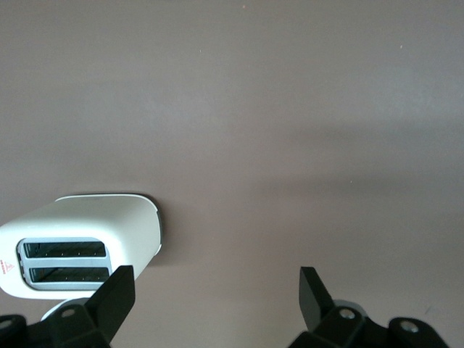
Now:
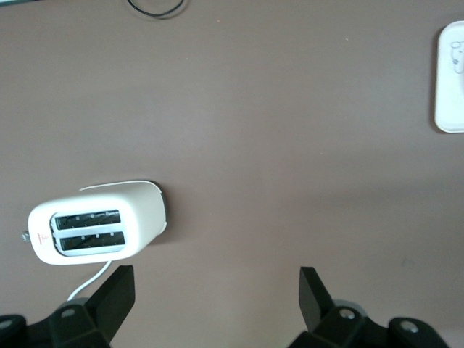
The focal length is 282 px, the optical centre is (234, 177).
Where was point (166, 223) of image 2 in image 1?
[161, 246]
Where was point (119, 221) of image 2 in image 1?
[102, 252]
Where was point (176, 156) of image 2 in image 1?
[177, 169]
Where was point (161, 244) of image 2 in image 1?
[153, 267]
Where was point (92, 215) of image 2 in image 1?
[70, 244]
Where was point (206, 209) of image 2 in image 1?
[208, 233]
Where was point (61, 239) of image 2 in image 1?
[30, 269]
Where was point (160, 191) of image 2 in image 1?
[156, 208]
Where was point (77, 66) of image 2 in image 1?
[60, 47]
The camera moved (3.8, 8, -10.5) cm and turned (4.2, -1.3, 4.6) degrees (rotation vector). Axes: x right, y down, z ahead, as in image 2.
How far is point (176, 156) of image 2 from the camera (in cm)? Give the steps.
Same point in image 1: (177, 169)
Lens distortion: small
With the camera's turn undone = (177, 169) rotated by (-4.2, 1.3, -4.6) degrees = (184, 194)
Shift in y = 194 - 156 = 38 px
Pixels from centre = 194 - 177 = 17 px
Depth = (focal length * move down - pixels from centre * move ahead) / shift = (282 * 8 - 17 * (-10.5)) / 38 = (2256 - (-178.5)) / 38 = 2434.5 / 38 = 64.1 cm
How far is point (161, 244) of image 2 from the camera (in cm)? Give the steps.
Same point in image 1: (153, 267)
Lens distortion: small
With the camera's turn undone = (153, 267) rotated by (-4.2, 1.3, -4.6) degrees = (166, 296)
Shift in y = 296 - 244 = 52 px
Pixels from centre = 296 - 177 = 119 px
Depth = (focal length * move down - pixels from centre * move ahead) / shift = (282 * 8 - 119 * (-10.5)) / 52 = (2256 - (-1249.5)) / 52 = 3505.5 / 52 = 67.4 cm
